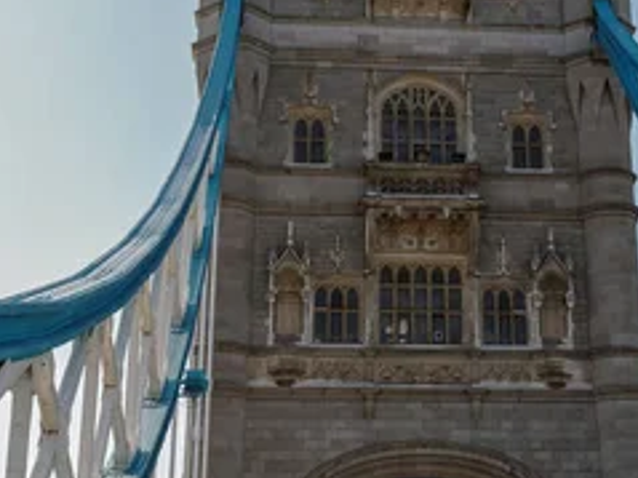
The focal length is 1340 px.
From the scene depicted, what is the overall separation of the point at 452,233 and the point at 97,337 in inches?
594

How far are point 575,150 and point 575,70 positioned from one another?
74.6 inches

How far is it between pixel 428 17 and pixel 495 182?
450 cm

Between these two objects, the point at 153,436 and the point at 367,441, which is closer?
the point at 153,436

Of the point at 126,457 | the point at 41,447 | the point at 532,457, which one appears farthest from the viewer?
the point at 532,457

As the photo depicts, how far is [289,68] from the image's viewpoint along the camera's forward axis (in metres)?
30.8

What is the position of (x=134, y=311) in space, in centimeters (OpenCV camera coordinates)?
(-239, 93, 1794)

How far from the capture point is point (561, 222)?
29390 mm

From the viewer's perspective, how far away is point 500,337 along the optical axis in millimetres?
28722

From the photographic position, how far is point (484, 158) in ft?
98.4

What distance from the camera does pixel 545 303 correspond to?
28.8 metres

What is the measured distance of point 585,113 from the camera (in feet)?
98.4

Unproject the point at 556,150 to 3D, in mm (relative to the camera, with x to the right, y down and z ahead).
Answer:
(5399, -1995, 30070)

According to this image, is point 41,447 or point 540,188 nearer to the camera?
point 41,447

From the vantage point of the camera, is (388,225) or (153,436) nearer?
(153,436)

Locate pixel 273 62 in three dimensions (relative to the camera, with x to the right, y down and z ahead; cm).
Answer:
(-104, -404, 3069)

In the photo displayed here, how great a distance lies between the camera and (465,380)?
92.3 ft

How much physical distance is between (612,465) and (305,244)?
793 centimetres

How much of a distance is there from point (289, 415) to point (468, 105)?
817cm

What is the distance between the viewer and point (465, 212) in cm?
2903

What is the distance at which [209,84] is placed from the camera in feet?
92.4

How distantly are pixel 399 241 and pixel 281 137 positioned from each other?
3570mm

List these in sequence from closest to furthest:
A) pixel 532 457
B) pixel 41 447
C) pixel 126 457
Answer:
pixel 41 447 → pixel 126 457 → pixel 532 457
